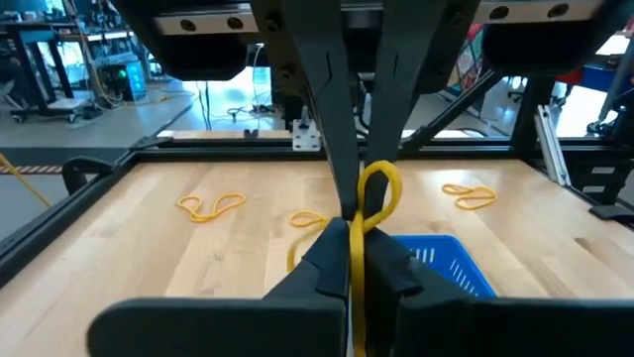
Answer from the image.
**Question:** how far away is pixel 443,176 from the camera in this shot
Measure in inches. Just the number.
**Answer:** 21.4

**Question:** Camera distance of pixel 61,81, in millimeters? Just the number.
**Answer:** 3667

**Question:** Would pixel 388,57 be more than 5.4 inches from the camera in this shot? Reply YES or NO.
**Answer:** NO.

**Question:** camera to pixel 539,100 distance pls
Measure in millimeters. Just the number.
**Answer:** 567

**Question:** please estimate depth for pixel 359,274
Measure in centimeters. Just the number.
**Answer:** 8.2

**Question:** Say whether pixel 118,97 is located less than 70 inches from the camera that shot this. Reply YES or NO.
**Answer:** NO.

